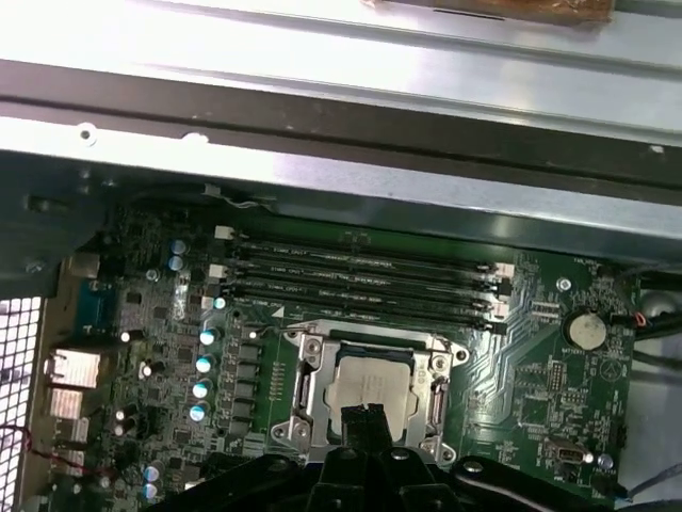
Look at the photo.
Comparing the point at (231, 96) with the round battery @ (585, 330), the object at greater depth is the round battery @ (585, 330).
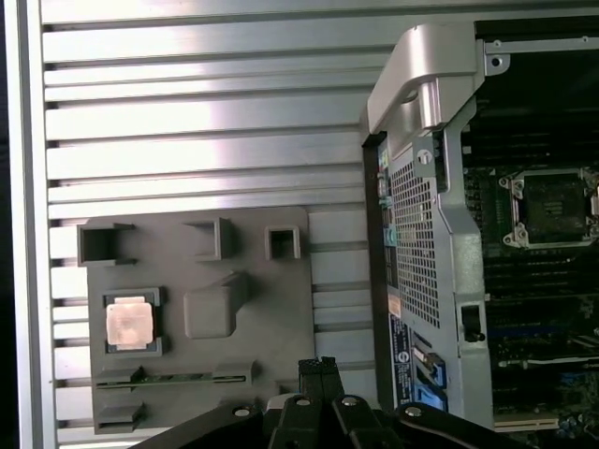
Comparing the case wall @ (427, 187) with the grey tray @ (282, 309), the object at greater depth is the grey tray.
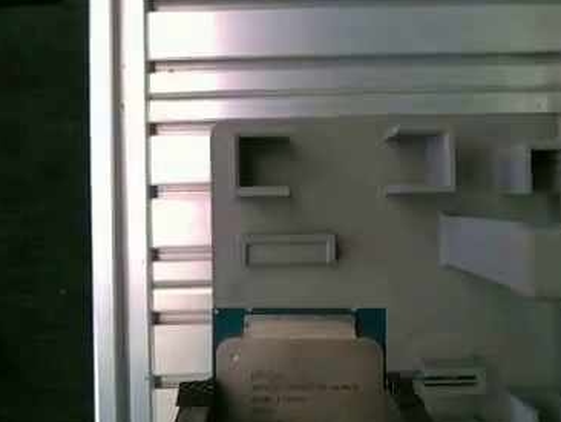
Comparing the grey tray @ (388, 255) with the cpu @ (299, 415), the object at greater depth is the grey tray.
